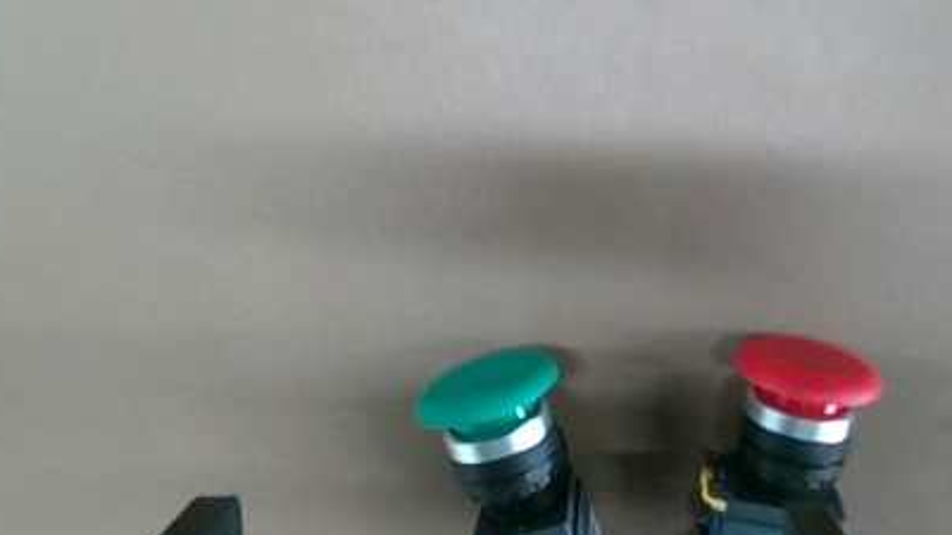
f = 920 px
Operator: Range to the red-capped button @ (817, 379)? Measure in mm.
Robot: 237mm.
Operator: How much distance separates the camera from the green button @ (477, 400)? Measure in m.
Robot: 0.236m.
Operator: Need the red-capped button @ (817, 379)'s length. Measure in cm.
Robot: 3.8cm.
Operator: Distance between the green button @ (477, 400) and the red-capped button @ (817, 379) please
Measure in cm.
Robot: 8.8cm.
